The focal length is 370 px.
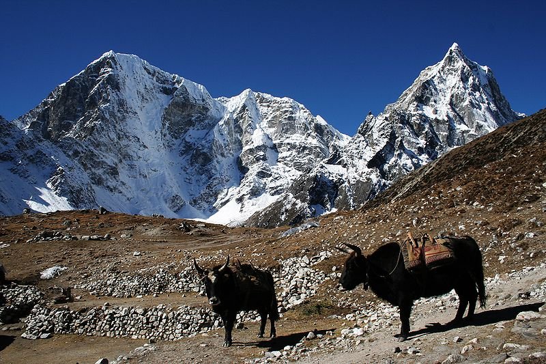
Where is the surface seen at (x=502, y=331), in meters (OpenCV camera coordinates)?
(4.91, 3.19, 7.96)

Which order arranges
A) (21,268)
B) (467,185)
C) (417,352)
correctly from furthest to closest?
(21,268) > (467,185) > (417,352)

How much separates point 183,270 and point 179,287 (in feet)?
8.30

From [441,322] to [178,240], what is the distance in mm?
50596

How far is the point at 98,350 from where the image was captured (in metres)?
19.4

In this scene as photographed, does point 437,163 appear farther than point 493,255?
Yes

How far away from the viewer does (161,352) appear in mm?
13891

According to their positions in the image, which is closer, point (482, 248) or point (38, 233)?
point (482, 248)

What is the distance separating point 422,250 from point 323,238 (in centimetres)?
1774

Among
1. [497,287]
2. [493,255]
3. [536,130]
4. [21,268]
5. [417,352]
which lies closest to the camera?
[417,352]

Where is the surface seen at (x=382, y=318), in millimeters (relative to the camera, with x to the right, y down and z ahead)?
(3795, 4729, 12914)

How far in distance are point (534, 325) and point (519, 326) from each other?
261 millimetres

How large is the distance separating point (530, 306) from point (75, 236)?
183 ft

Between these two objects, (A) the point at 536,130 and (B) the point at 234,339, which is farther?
(A) the point at 536,130

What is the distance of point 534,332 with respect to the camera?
743 centimetres

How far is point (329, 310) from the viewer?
660 inches

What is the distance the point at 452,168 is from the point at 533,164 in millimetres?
15604

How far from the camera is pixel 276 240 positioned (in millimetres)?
37750

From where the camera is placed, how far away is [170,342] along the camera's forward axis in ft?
53.2

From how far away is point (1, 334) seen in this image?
2322cm

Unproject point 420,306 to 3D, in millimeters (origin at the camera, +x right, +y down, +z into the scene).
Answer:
(5539, 4678, 14039)

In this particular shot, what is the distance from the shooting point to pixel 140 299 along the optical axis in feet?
82.5

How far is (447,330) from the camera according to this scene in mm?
9320
